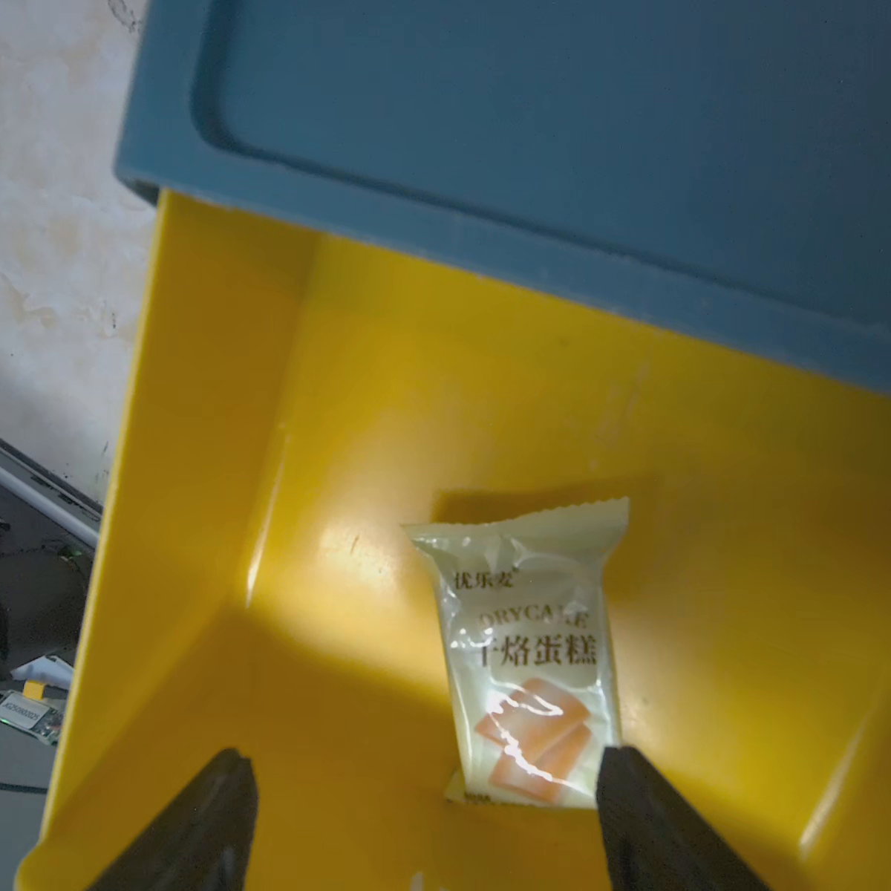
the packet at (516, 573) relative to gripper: right: 1.8 centimetres; up: 0.4 centimetres; forward: 4.6 centimetres
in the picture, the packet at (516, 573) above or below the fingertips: above
